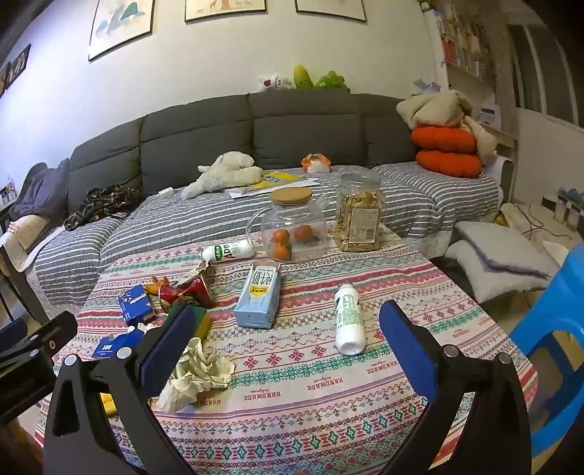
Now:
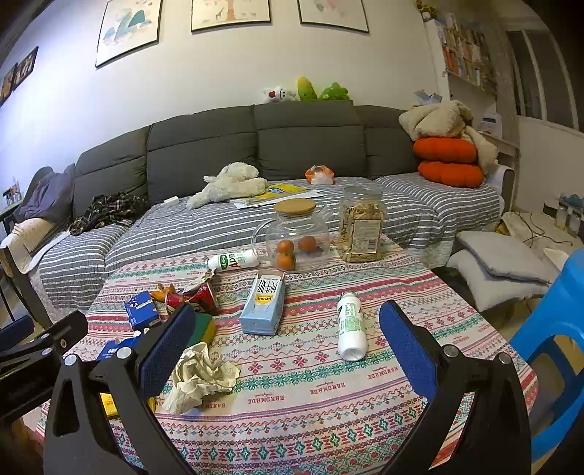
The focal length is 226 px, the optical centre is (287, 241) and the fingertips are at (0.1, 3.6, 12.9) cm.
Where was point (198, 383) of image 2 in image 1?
[192, 379]
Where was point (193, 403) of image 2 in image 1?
[187, 401]
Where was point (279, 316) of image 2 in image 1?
[275, 308]
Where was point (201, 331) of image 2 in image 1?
[195, 326]
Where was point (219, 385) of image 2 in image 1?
[214, 381]
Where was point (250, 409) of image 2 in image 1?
[246, 406]
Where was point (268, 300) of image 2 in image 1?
[263, 292]
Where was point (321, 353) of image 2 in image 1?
[318, 347]
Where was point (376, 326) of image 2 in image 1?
[375, 319]
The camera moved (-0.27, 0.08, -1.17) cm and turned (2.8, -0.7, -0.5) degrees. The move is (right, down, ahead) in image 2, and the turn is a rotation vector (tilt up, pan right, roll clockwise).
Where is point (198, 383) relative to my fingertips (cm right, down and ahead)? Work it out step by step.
Same point in image 1: (192, 379)
Lens distortion: large, but it has little effect on this depth
With the camera's turn undone = (192, 379) rotated by (-2.8, 0.7, 0.5) degrees = (191, 393)
Parallax in y = 393 - 383 = 10 px
Pixels from centre = 393 - 241 = 152 px
Depth = (focal length · move down - pixels from centre · move ahead) / parallax = (226 · 0.08 - 152 · (-1.17)) / 10 = (18.08 - (-177.84)) / 10 = 195.92 / 10 = 19.6 cm
Right of the camera ≈ -9.8 cm
Down from the camera ≈ 15.4 cm
From the fingertips = (right, down, depth) - fingertips = (-9.8, 15.4, 19.6) - (0.1, 3.6, 12.9) = (-9.9, 11.8, 6.7) cm
Between the fingers? no
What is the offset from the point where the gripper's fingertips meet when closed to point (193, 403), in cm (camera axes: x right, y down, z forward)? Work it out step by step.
Same point in image 1: (187, 401)
Lens distortion: too large to triangulate
Depth by eye ≈ 18.7 cm
Right of the camera ≈ -10.6 cm
Down from the camera ≈ 18.2 cm
From the fingertips = (right, down, depth) - fingertips = (-10.6, 18.2, 18.7) - (0.1, 3.6, 12.9) = (-10.7, 14.6, 5.8) cm
Between the fingers? no
